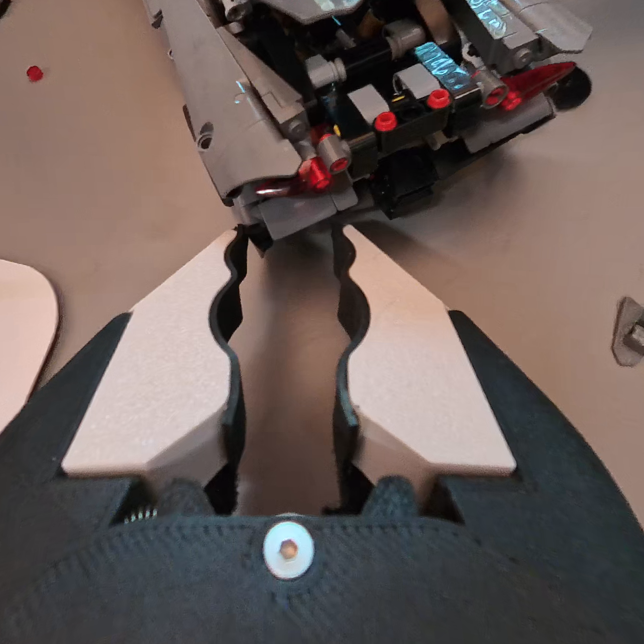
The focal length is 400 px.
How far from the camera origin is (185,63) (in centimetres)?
12.5

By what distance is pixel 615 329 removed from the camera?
154 mm

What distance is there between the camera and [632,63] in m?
0.175

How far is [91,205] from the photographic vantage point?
17.9 cm

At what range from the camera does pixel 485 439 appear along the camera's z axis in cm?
7.1

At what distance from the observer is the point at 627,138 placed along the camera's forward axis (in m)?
0.169

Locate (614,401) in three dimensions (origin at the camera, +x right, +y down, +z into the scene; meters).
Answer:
(0.098, 0.025, 0.151)

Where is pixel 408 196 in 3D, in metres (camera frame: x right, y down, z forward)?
(0.029, -0.045, 0.137)

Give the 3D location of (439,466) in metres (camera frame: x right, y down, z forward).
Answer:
(0.017, 0.021, 0.067)

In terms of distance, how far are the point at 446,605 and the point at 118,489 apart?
45 mm

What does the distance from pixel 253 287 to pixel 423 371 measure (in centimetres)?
10.1

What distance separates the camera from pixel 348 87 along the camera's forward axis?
0.370 ft

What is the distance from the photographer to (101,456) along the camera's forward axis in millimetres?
64

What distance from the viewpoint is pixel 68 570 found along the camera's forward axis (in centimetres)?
5.0
